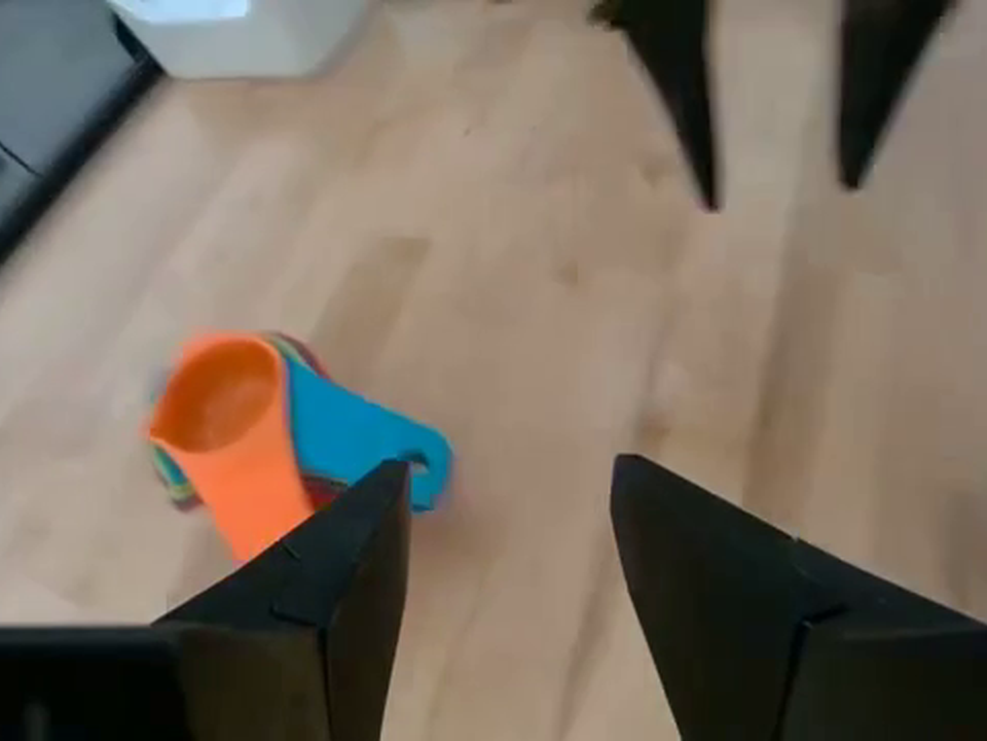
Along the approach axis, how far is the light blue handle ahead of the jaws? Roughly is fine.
approx. 14 cm
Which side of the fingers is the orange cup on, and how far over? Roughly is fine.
11 cm left
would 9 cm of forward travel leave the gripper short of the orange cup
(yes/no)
yes
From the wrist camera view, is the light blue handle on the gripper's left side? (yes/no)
yes
